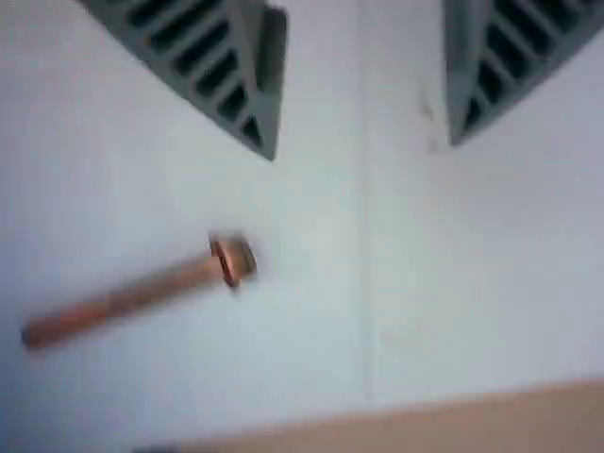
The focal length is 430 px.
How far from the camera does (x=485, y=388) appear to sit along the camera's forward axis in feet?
0.78

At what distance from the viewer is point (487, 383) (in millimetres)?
238

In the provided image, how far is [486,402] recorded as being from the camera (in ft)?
0.77

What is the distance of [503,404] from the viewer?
23.1 centimetres

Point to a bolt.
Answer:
(142, 292)

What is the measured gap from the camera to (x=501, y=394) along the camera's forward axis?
0.23 meters

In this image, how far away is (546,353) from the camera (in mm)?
236

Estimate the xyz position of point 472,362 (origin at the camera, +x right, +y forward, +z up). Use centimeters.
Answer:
(9.7, 24.4, -7.9)

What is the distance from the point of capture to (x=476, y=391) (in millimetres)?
237

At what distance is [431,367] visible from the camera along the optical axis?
24.8 cm
